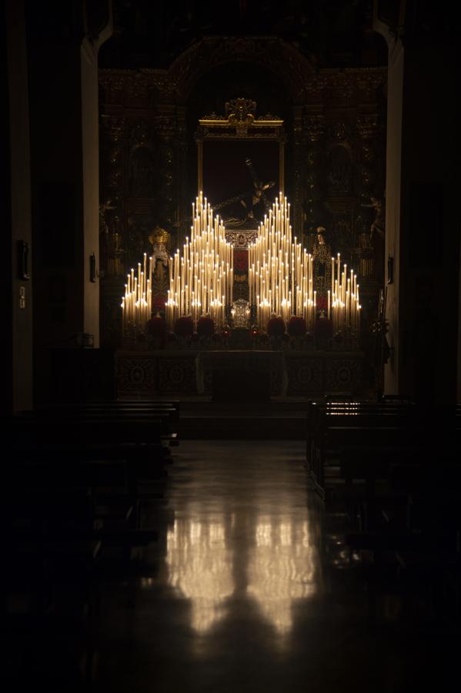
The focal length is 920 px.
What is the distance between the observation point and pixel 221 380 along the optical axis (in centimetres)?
1453

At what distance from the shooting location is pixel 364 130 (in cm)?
1895

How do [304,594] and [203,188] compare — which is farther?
[203,188]

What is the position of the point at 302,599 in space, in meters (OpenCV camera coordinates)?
(0.36, 1.28, 4.65)

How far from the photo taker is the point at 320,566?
17.5ft

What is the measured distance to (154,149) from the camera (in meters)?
19.2

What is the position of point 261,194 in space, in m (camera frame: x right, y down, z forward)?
(0.64, -3.17, 19.14)

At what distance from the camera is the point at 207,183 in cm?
1942

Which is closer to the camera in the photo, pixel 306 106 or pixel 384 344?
pixel 384 344

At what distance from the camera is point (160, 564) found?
212 inches

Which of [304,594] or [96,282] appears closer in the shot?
[304,594]

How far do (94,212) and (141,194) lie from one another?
16.1ft

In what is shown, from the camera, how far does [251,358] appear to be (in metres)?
14.6

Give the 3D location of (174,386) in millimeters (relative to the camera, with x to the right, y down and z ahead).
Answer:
(-986, 709, 16094)

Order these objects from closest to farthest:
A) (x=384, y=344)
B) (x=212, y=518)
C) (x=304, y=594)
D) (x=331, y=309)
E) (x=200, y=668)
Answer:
(x=200, y=668), (x=304, y=594), (x=212, y=518), (x=384, y=344), (x=331, y=309)

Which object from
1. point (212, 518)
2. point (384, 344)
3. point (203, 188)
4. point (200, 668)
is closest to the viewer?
point (200, 668)

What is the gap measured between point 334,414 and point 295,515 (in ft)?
4.46

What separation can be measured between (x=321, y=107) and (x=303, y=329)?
5.67 meters

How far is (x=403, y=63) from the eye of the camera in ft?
43.9

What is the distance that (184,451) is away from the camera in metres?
10.6

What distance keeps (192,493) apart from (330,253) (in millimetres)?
11876

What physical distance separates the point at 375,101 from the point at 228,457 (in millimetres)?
11220

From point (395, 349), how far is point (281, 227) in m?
4.32
